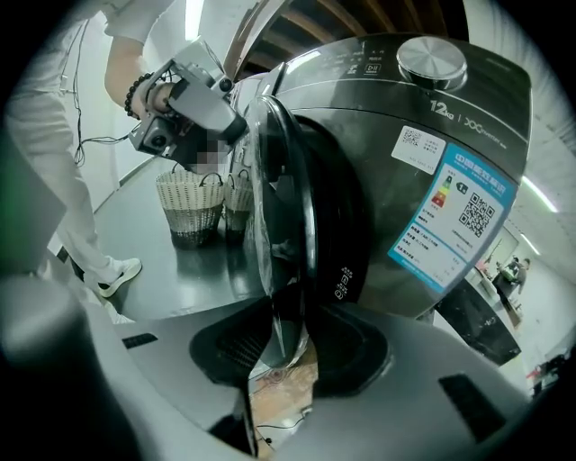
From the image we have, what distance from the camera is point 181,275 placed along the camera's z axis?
0.596 meters

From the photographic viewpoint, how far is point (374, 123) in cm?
9.9

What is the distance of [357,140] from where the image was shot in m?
0.117

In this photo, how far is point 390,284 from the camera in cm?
10.8

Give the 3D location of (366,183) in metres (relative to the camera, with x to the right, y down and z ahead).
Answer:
(0.074, -0.044, 0.118)

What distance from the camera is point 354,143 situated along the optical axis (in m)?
0.120

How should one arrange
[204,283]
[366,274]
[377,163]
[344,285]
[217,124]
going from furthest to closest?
[204,283], [344,285], [366,274], [377,163], [217,124]

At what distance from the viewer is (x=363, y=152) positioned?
0.115m

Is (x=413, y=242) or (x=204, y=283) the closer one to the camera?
(x=413, y=242)

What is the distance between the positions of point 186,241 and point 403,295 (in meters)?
0.970

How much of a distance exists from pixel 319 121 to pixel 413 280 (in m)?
0.206

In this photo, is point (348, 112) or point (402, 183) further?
point (348, 112)

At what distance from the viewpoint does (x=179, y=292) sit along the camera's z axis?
527 mm

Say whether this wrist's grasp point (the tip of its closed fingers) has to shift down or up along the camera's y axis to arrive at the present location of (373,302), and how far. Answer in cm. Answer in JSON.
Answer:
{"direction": "down", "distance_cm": 2.5}

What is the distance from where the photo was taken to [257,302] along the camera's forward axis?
0.083 metres

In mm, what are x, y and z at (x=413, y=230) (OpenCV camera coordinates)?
(101, 1, 89)

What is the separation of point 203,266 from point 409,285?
33.27 inches

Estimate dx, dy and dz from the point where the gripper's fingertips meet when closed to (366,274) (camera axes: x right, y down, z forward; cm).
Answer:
(8.8, -0.6, 2.2)

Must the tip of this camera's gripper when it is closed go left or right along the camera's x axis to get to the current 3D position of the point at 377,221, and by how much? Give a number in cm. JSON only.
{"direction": "right", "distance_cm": 8.9}

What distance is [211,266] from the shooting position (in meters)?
0.691

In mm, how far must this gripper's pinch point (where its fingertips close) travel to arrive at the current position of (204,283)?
694

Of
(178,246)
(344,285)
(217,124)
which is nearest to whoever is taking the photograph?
(217,124)

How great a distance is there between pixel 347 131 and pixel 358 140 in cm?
1.8

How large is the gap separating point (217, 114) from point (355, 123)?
0.131 m

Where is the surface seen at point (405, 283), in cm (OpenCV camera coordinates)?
(10.3, 4.8, 9.6)

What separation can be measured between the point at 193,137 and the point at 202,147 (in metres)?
0.020

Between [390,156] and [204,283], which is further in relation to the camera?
[204,283]
